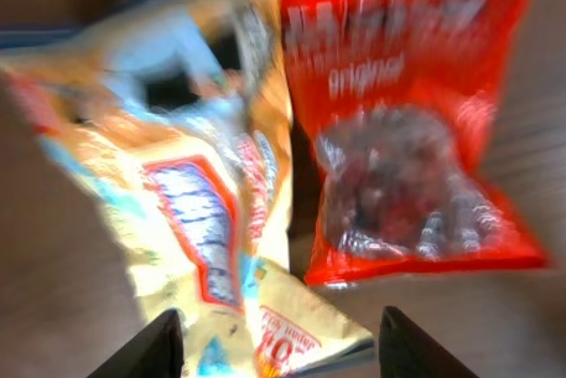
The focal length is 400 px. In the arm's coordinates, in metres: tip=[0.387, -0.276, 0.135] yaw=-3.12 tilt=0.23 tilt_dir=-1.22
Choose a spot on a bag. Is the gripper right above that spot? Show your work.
Bag: pixel (399, 27)
Where the gripper would land: (299, 194)
Error right in the picture ≈ 0.043 m
Error up in the picture ≈ 0.081 m
Picture right, in the arm's axes = (cos(yaw), sin(yaw)) = (cos(-3.12), sin(-3.12)) = (-1.000, -0.022)
Picture up, in the arm's axes = (-sin(yaw), cos(yaw)) = (0.022, -1.000)
Move = error right × picture right + error up × picture up = 0.043 × (-1.000, -0.022) + 0.081 × (0.022, -1.000) = (-0.041, -0.082) m
Goal = tip + move = (0.387, -0.276) + (-0.041, -0.082) = (0.346, -0.358) m
Length of the move = √((-0.041)² + (-0.082)²) = 0.092 m
Lined up (within 0.02 m)? 0.092 ≥ 0.02, so no
